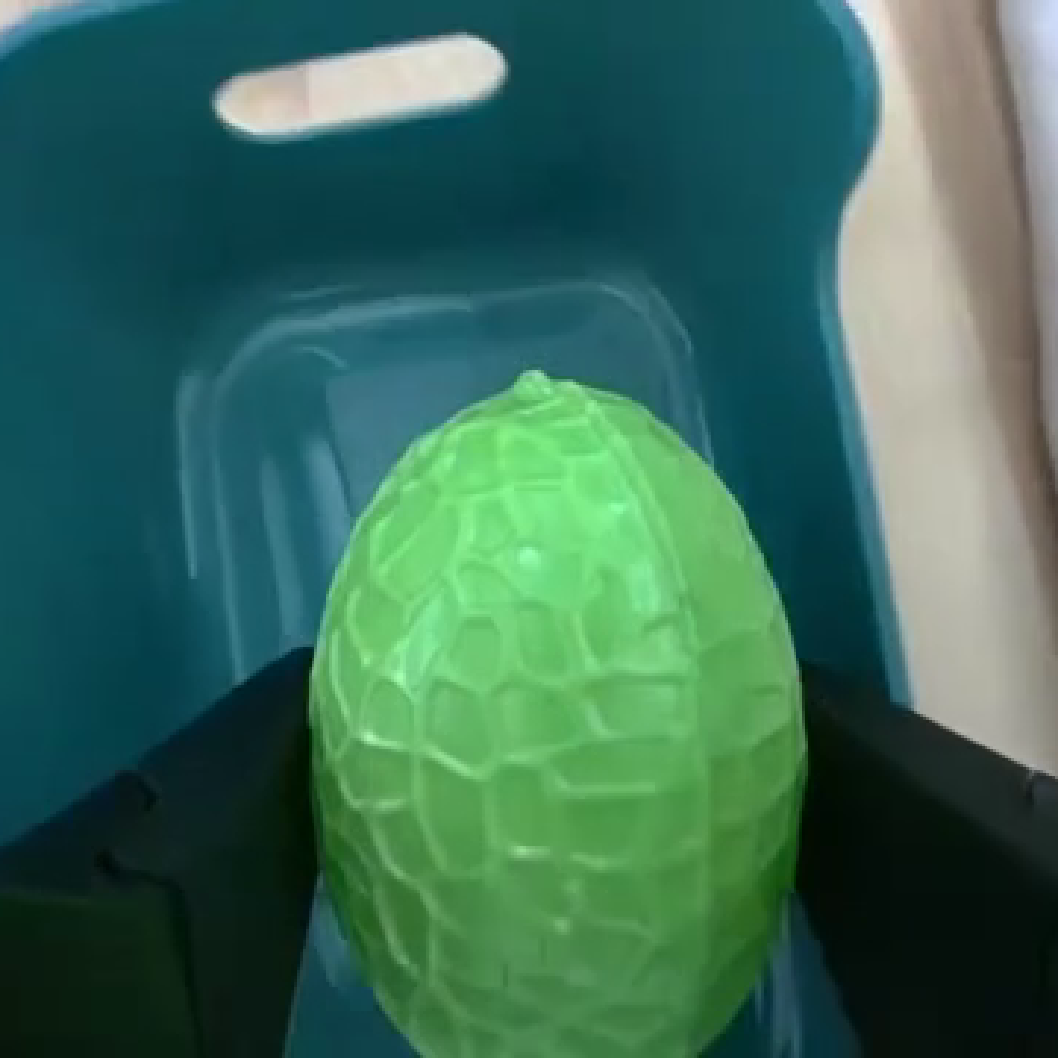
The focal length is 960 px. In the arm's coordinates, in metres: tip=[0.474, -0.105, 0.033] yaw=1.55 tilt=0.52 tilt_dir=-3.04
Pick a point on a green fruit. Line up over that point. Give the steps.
Green fruit: at (562, 736)
Going straight down, the gripper lands at: (563, 704)
Error right in the image ≈ -0.001 m
Error up in the image ≈ -0.002 m
Image right, in the arm's axes = (cos(yaw), sin(yaw)) = (cos(1.55), sin(1.55)) = (0.021, 1.000)
Image up, in the arm's axes = (-sin(yaw), cos(yaw)) = (-1.000, 0.021)
Move = error right × image right + error up × image up = -0.001 × (0.021, 1.000) + (-0.002) × (-1.000, 0.021) = (0.002, -0.001) m
Goal = tip + move = (0.474, -0.105) + (0.002, -0.001) = (0.476, -0.106) m
Length of the move = √(0.002² + (-0.001)²) = 0.002 m
Already lined up (within 0.02 m)? 0.002 < 0.02, so yes
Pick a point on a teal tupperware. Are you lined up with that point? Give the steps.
Teal tupperware: at (183, 307)
Going straight down, the gripper lands at: (563, 704)
Error right in the image ≈ -0.052 m
Error up in the image ≈ 0.056 m
Image right, in the arm's axes = (cos(yaw), sin(yaw)) = (cos(1.55), sin(1.55)) = (0.021, 1.000)
Image up, in the arm's axes = (-sin(yaw), cos(yaw)) = (-1.000, 0.021)
Move = error right × image right + error up × image up = -0.052 × (0.021, 1.000) + 0.056 × (-1.000, 0.021) = (-0.057, -0.051) m
Goal = tip + move = (0.474, -0.105) + (-0.057, -0.051) = (0.417, -0.156) m
Length of the move = √((-0.057)² + (-0.051)²) = 0.076 m
Lined up (within 0.02 m)? 0.076 ≥ 0.02, so no
